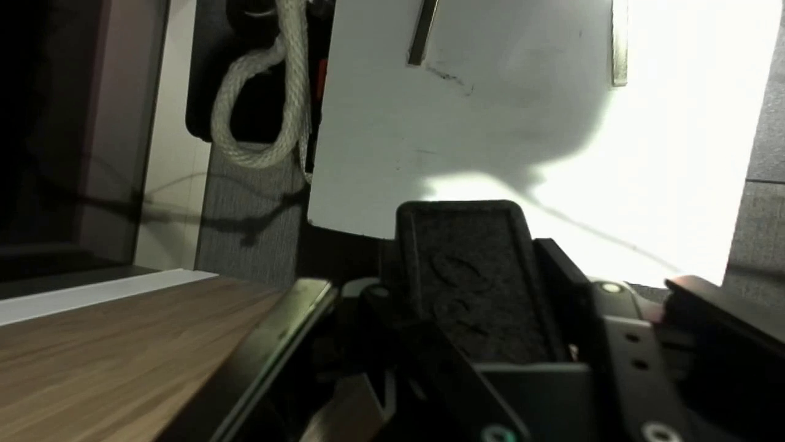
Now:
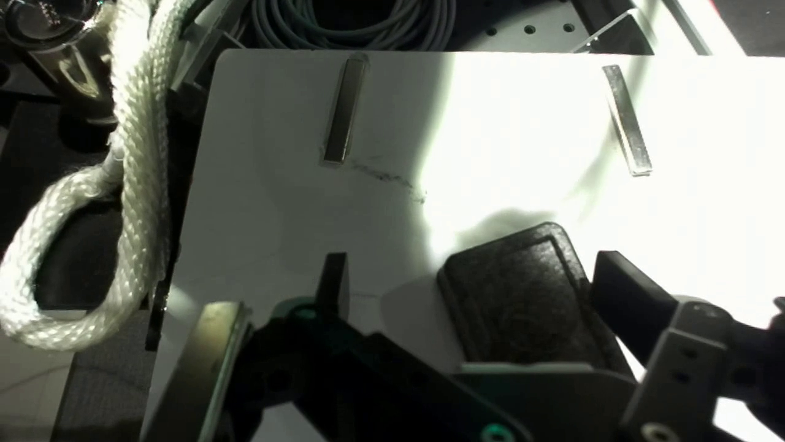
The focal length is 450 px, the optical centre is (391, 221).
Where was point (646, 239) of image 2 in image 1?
[608, 131]
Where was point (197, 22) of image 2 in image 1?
out of view
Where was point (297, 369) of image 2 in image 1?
on the gripper
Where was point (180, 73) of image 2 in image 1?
out of view
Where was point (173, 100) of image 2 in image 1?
[308, 7]
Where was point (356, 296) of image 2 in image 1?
[422, 153]
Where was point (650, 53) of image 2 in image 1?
out of view
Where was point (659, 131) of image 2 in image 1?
[642, 54]
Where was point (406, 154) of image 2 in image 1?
[462, 61]
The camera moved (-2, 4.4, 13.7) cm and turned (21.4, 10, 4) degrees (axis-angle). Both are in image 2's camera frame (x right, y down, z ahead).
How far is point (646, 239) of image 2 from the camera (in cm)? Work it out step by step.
Same point in image 1: (608, 131)
Lens distortion: small
Without the rotation = (608, 131) rotated by (-21.4, -10, -4) degrees = (515, 290)
Disparity in x = 515 − 646 = -131 px
Pixels from centre = 515 − 391 = 124 px
Depth = (focal length × move right − pixels from centre × move ahead) / disparity = (450 × (-2) − 124 × 13.7) / (-131) = (-900 − 1698.8) / (-131) = -2598.8 / (-131) = 19.8 cm
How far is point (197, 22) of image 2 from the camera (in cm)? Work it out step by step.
Same point in image 1: out of view, so can't triangulate
Depth by eye ≈ 26.7 cm
